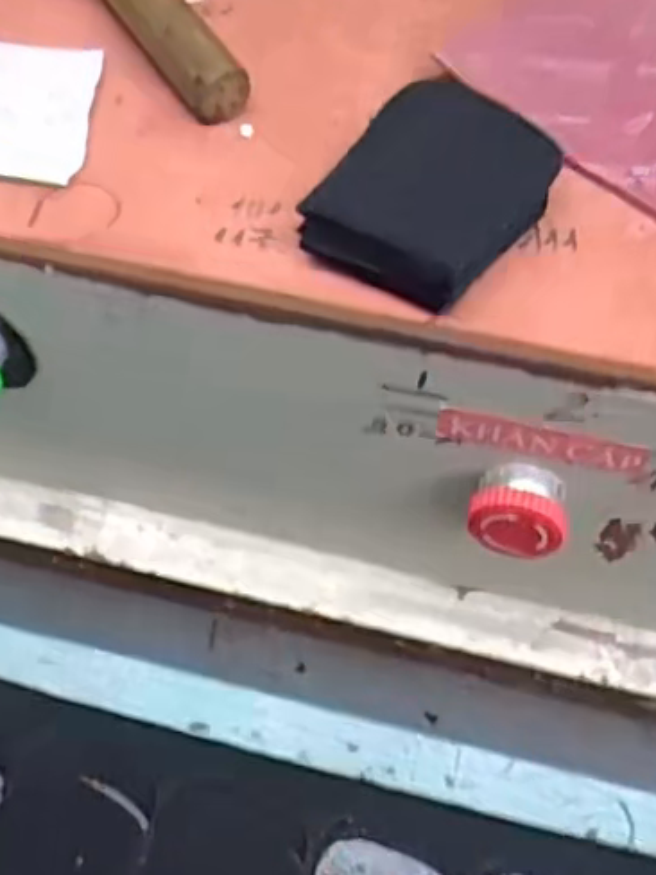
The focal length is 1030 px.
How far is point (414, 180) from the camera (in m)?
0.398
